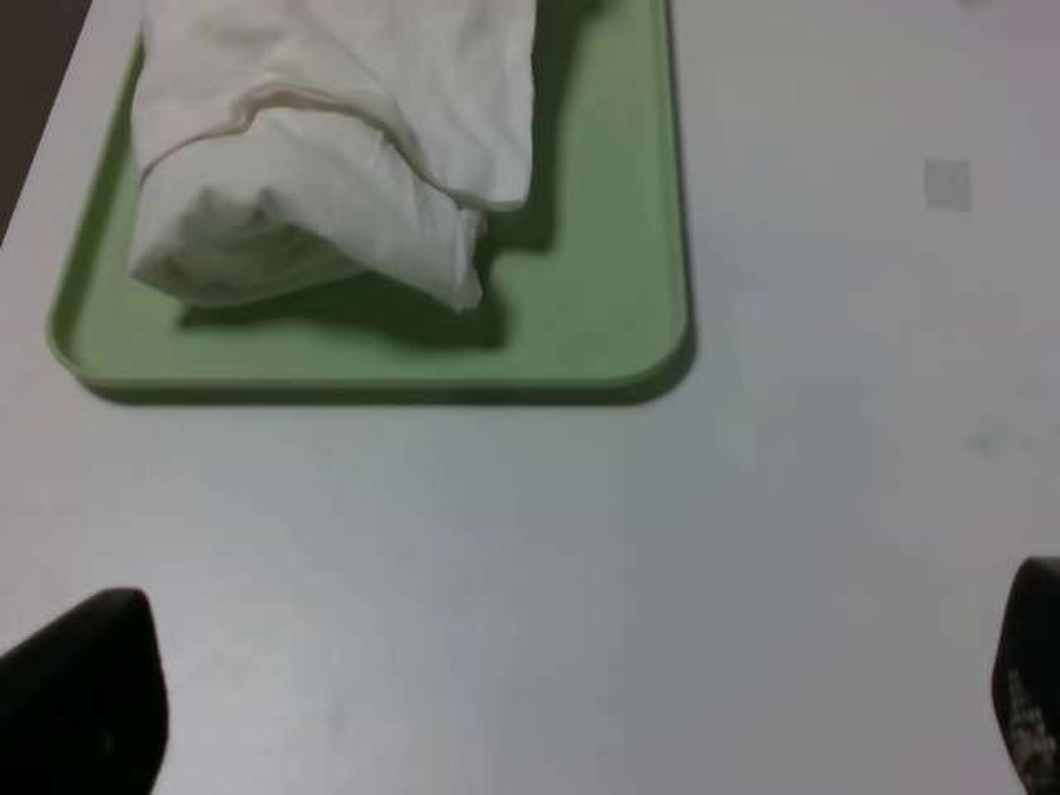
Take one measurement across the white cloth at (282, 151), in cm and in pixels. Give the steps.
Actual span ≈ 15.5 cm
Endpoints: (136, 149), (530, 155)
Span in the image = sqrt((530 - 136)^2 + (155 - 149)^2) = 394 px
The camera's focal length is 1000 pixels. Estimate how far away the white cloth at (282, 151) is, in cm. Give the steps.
Distance = focal length * actual span / span in the image = 1000 * 15.5 / 394 = 39.3 cm
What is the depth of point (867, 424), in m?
0.387
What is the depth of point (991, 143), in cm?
45.6
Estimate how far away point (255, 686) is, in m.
0.341
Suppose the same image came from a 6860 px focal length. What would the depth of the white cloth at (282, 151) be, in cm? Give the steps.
Distance = focal length * actual span / span in the image = 6860 * 15.5 / 394 = 269.9 cm
